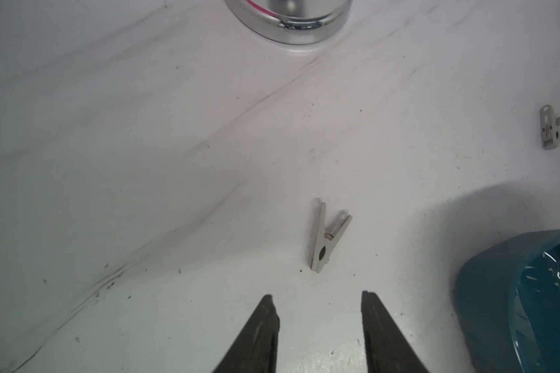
| Camera frame vertical offset sign from the gripper axis for the grey plastic clothespin at <553, 126> | up |
| the grey plastic clothespin at <553, 126> lateral offset from jaws (cm) | 31 to the right |
| approach-axis distance from the fingertips to the grey plastic clothespin at <553, 126> (cm) | 22 |
